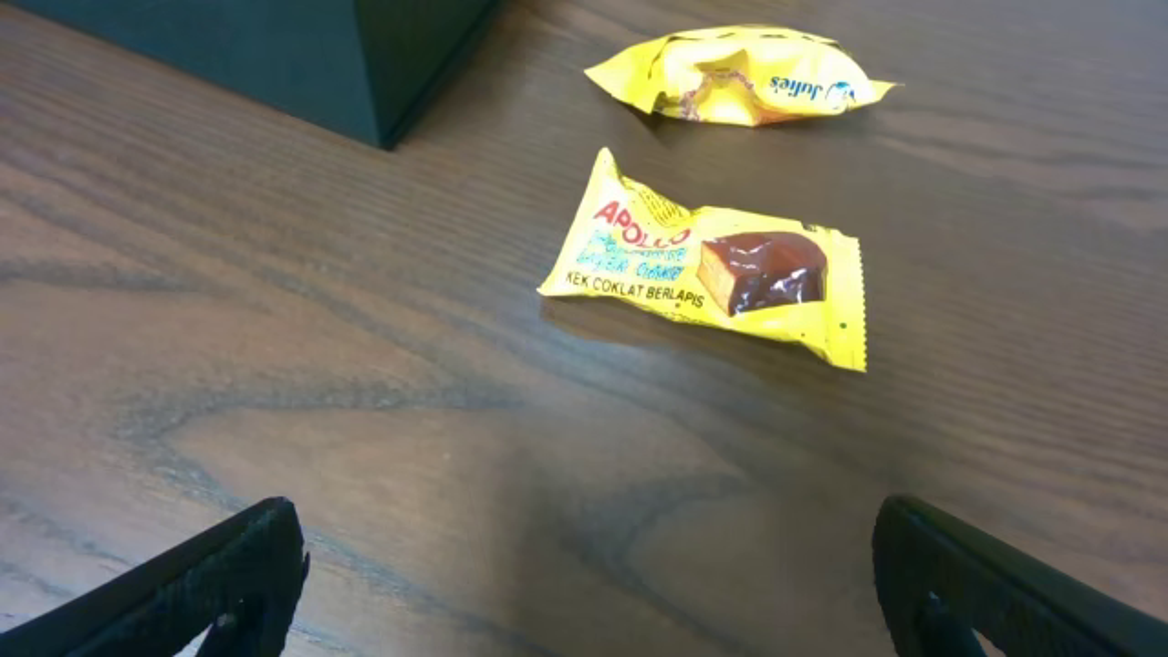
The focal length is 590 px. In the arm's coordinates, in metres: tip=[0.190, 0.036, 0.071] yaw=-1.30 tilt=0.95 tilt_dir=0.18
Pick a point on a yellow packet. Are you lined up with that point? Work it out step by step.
Yellow packet: at (743, 272)
Going straight down, the gripper lands at: (538, 592)
Offset right in the image ~ 0.061 m
Offset up in the image ~ 0.095 m
Image right, in the arm's axes = (cos(yaw), sin(yaw)) = (cos(-1.30), sin(-1.30)) = (0.267, -0.964)
Image up, in the arm's axes = (-sin(yaw), cos(yaw)) = (0.964, 0.267)
Move = offset right * image right + offset up * image up = 0.061 * (0.267, -0.964) + 0.095 * (0.964, 0.267) = (0.108, -0.033) m
Target = tip + move = (0.190, 0.036) + (0.108, -0.033) = (0.298, 0.003) m
Length of the move = sqrt(0.108**2 + (-0.033)**2) = 0.113 m
Lined up (within 0.02 m)? 0.113 >= 0.02, so no
